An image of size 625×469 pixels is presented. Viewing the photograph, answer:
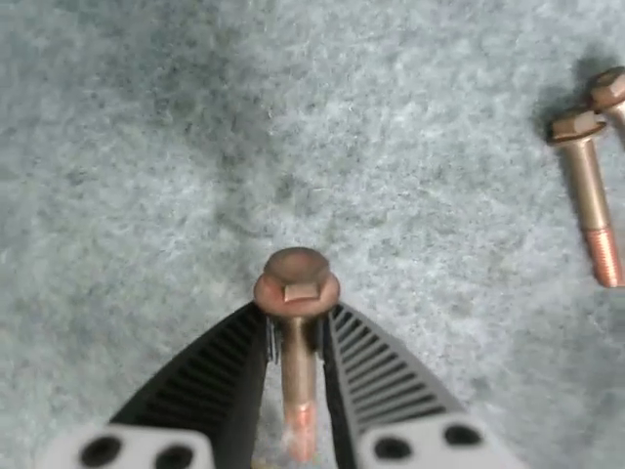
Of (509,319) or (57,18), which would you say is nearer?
(57,18)

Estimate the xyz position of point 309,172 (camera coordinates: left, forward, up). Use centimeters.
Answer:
(0.2, 17.9, 2.5)

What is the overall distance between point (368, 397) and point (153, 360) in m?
0.13

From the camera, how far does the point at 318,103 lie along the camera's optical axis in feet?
0.57

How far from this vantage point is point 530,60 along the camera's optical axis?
0.17 metres

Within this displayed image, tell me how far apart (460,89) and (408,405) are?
0.14 metres

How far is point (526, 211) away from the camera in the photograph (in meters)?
0.18

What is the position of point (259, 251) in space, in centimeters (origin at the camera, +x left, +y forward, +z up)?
(2.3, 18.4, -0.8)

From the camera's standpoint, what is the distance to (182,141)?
177 millimetres

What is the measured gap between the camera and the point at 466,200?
182 mm

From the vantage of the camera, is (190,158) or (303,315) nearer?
(303,315)

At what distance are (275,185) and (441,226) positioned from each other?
0.233 feet

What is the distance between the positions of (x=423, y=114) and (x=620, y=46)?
0.275 ft

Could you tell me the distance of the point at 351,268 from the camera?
0.19 metres

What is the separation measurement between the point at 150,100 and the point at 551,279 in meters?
0.18

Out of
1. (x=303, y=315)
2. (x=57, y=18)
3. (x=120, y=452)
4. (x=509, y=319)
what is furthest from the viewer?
(x=509, y=319)

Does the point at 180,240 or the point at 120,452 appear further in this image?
the point at 180,240

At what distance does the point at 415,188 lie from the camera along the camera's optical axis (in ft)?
0.59

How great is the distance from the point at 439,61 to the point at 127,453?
16.7 centimetres

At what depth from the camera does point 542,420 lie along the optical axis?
0.20 metres

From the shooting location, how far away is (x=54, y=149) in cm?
17.6

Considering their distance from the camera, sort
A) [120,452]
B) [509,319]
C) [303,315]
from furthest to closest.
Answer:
[509,319]
[303,315]
[120,452]

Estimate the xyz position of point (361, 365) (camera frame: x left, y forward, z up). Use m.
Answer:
(-0.011, 0.096, -0.029)
